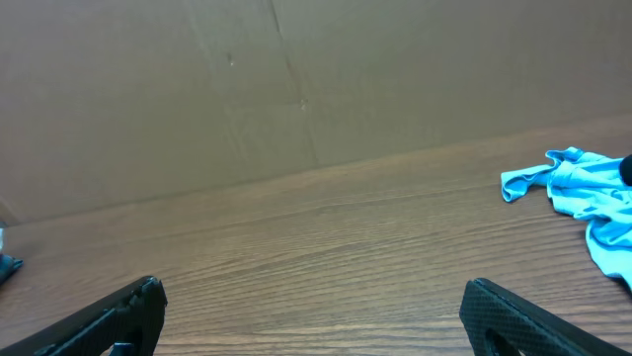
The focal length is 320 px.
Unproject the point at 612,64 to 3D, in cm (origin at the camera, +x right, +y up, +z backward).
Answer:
(47.3, 17.7, -50.2)

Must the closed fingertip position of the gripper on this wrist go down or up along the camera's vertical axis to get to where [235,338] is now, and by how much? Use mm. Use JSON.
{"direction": "down", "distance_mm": 128}

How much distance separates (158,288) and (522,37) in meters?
0.609

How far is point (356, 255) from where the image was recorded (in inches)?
15.21

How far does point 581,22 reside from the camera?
1.584ft

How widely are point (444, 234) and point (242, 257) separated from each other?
0.870 ft

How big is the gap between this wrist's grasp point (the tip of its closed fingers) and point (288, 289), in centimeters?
28.7

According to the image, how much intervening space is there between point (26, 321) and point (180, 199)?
0.315m

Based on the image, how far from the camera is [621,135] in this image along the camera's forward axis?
18.32 inches

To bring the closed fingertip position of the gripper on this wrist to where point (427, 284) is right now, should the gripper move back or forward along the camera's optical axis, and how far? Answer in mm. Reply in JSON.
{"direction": "forward", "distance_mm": 225}

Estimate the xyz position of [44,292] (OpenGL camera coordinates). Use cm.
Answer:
(-41.9, -18.0, -49.5)

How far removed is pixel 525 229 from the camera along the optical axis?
35.1cm

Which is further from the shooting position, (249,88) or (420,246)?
(249,88)

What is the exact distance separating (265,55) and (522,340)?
562 mm

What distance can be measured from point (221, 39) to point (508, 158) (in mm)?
509

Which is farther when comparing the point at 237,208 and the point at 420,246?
the point at 237,208

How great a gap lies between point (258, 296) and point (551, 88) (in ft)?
1.849

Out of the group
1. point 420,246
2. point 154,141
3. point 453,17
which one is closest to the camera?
point 420,246

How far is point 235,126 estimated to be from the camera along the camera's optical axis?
624 millimetres

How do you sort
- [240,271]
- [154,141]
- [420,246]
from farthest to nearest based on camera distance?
[154,141], [240,271], [420,246]

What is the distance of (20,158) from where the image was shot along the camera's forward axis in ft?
2.381

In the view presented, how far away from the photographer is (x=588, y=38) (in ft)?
1.610

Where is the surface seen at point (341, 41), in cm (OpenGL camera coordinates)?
(4.7, 22.6, -53.3)

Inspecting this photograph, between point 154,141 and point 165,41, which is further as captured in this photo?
point 154,141

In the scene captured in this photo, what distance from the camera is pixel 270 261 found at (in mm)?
420

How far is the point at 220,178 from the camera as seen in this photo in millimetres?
683

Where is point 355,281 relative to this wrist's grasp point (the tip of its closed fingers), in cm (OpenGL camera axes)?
(4.7, -7.9, -25.4)
